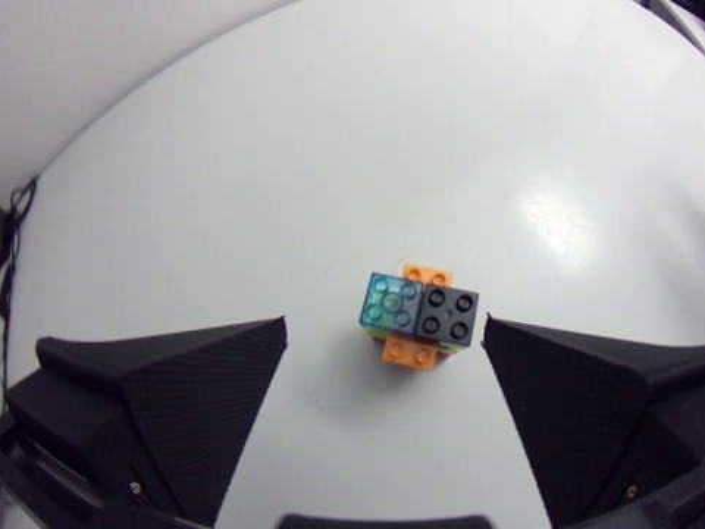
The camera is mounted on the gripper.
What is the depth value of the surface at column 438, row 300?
7.1 inches
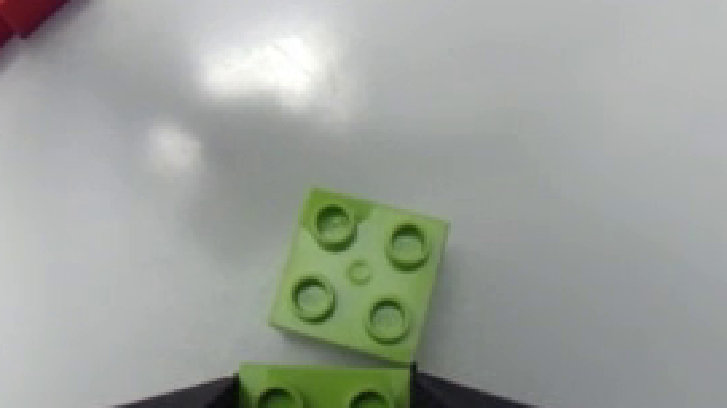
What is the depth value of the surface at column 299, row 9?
6.6 inches
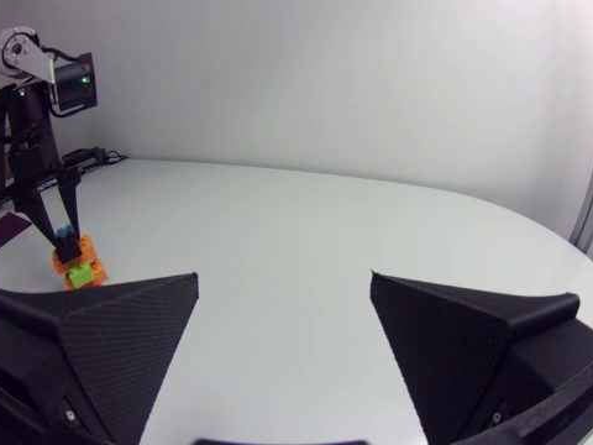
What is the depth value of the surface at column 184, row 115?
32.8 inches
